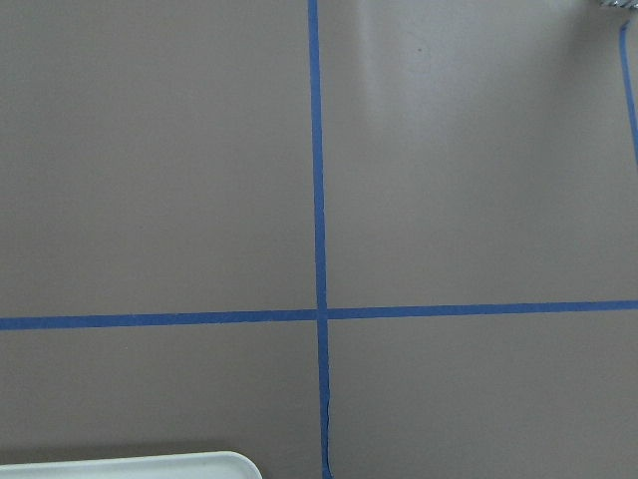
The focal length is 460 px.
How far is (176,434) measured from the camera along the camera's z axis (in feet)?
1.301

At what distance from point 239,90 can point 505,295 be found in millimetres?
344

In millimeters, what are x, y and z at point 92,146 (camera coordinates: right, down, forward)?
(-207, -87, 421)

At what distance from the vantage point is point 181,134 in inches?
17.33

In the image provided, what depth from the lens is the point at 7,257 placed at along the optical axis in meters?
0.391

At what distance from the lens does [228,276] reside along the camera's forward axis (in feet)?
1.403

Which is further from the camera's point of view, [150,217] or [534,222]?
[534,222]

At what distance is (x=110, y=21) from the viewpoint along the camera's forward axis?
1.453ft

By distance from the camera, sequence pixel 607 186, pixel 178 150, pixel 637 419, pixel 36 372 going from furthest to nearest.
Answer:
pixel 607 186, pixel 637 419, pixel 178 150, pixel 36 372

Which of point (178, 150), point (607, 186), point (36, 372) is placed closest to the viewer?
point (36, 372)

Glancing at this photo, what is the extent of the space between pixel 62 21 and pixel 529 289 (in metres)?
0.535

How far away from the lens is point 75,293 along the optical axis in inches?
15.65

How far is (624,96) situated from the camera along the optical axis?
56.6 cm

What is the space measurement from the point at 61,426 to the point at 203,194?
22.9 cm

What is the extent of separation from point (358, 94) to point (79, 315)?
0.341 m

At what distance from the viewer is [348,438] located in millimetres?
426

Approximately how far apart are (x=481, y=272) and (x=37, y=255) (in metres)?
0.421

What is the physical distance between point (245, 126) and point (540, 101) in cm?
34.2

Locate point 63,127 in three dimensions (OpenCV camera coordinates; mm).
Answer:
(-231, -104, 418)

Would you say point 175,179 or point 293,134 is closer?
point 175,179

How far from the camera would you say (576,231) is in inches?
20.38

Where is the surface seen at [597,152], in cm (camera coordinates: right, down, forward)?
(32.6, -10.6, 54.2)

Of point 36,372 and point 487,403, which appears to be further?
point 487,403
